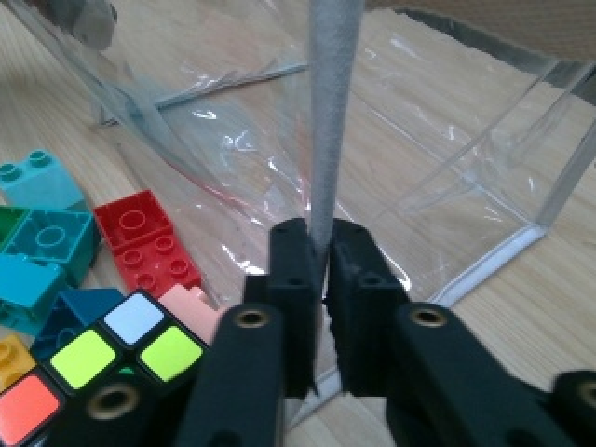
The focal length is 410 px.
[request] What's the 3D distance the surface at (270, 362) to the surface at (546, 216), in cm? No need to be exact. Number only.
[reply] 25
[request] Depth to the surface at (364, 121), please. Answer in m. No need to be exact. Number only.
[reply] 0.32
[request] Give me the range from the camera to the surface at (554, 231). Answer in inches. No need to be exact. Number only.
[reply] 10
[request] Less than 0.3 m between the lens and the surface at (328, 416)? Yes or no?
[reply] yes
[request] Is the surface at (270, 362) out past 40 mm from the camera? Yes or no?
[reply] yes
